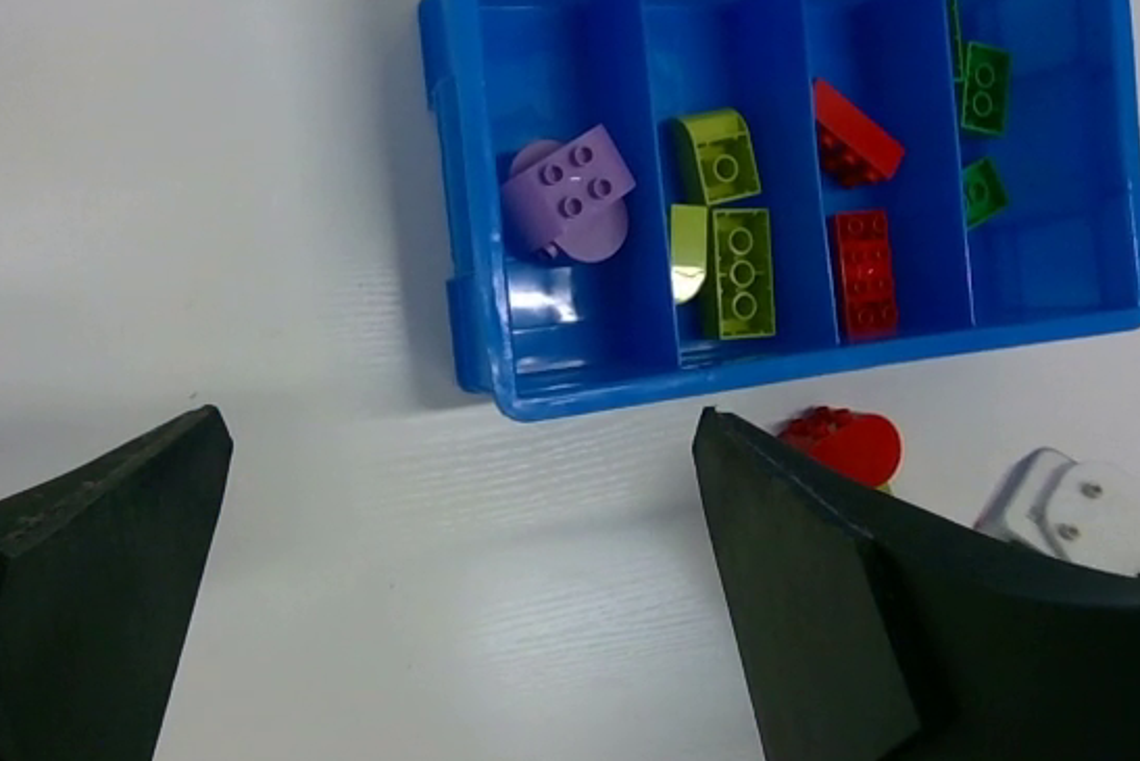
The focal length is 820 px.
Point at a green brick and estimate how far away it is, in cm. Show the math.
Position in the image: (984, 63)
Edges: (982, 132), (988, 46)
Apparent span = sqrt((988 - 982)^2 + (132 - 46)^2) = 86 px
Real span ≈ 4.6 cm
Distance = focal length * real span / apparent span = 820 * 4.6 / 86 = 43.9 cm
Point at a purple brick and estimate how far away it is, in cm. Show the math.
Position in the image: (563, 192)
Edges: (564, 248), (570, 142)
Apparent span = sqrt((570 - 564)^2 + (248 - 142)^2) = 106 px
Real span ≈ 4.6 cm
Distance = focal length * real span / apparent span = 820 * 4.6 / 106 = 35.6 cm
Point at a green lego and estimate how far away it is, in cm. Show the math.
Position in the image: (717, 157)
Edges: (705, 113), (727, 202)
Apparent span = sqrt((727 - 705)^2 + (202 - 113)^2) = 92 px
Real span ≈ 4.5 cm
Distance = focal length * real span / apparent span = 820 * 4.5 / 92 = 40.1 cm
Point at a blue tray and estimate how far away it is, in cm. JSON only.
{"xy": [567, 19], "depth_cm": 40.0}
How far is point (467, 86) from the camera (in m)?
0.307
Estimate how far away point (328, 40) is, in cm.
37.2
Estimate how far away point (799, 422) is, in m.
0.436
